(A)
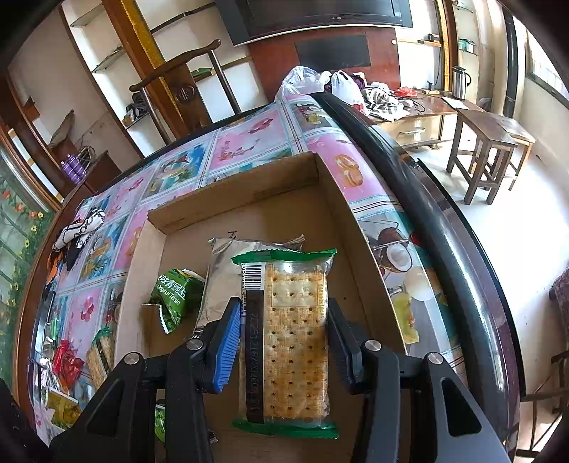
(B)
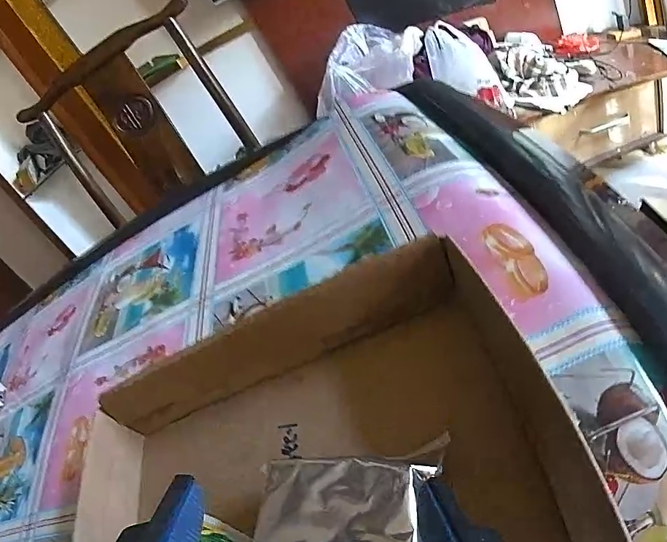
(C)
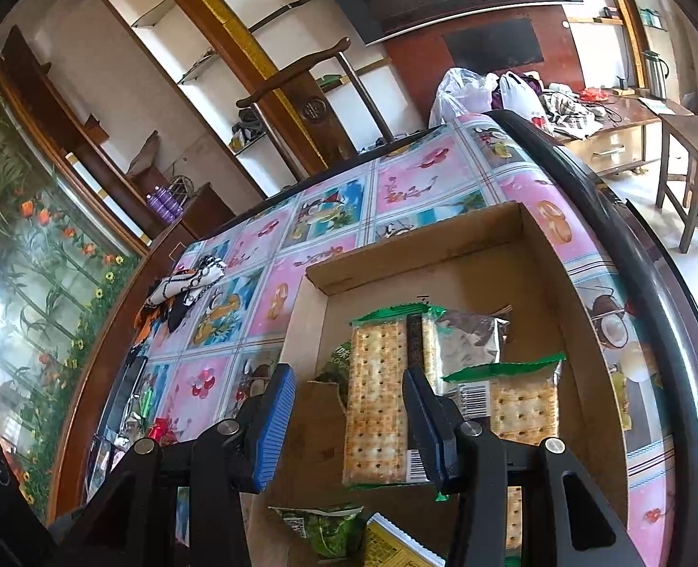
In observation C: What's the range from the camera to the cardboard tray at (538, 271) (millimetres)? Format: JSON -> {"estimate_mm": 187}
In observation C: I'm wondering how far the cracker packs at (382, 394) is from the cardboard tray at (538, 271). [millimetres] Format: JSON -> {"estimate_mm": 148}
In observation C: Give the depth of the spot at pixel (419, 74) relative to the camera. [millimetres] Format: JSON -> {"estimate_mm": 1125}
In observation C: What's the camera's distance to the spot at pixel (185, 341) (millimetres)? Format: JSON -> {"estimate_mm": 402}
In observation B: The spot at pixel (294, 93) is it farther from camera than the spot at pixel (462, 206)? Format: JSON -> {"estimate": true}
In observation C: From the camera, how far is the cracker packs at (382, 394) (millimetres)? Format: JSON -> {"estimate_mm": 140}
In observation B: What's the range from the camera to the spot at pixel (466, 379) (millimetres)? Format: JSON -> {"estimate_mm": 178}
